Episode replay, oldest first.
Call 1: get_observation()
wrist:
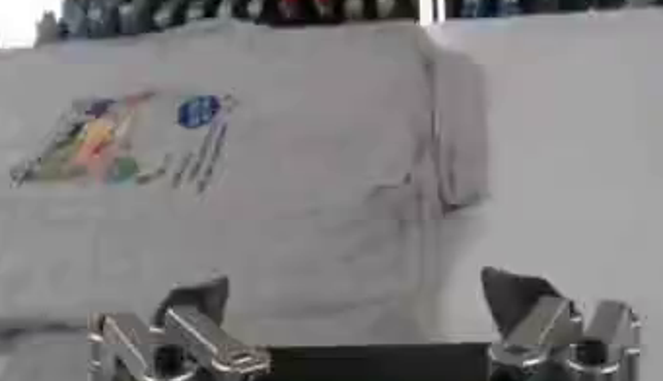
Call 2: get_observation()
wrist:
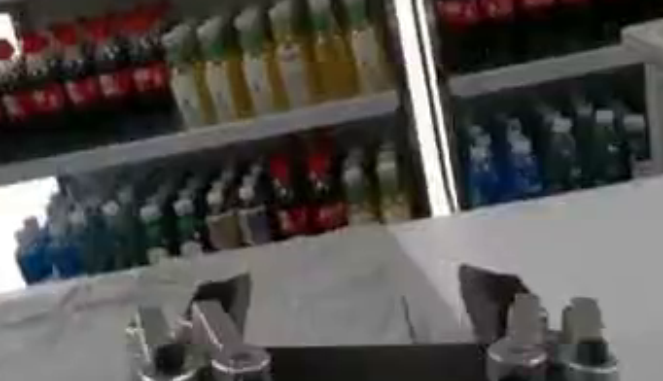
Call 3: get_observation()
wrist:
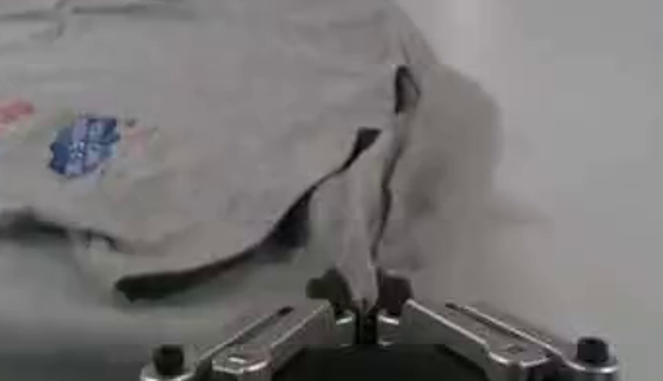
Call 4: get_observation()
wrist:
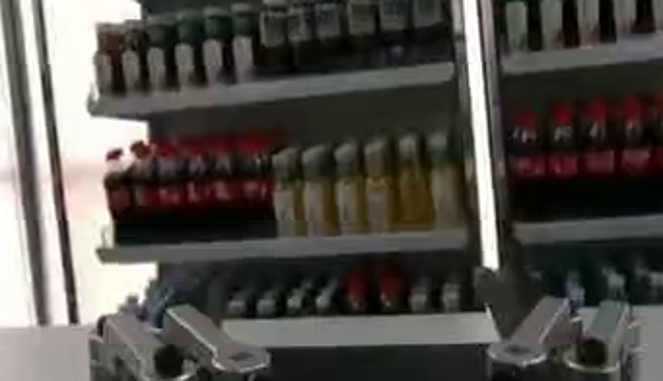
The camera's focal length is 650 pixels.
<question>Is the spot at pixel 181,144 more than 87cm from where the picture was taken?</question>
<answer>Yes</answer>
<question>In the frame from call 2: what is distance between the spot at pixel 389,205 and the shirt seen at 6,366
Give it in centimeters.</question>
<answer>I get 92.5cm.</answer>
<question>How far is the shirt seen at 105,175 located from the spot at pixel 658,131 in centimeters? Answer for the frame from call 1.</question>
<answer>It's about 37.2cm.</answer>
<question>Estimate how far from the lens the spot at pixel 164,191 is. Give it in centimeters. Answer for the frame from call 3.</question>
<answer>Looks like 30.7cm.</answer>
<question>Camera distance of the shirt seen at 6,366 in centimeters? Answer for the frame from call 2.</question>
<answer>Roughly 43.4cm from the viewpoint.</answer>
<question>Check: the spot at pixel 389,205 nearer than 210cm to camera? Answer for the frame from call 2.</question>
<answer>Yes</answer>
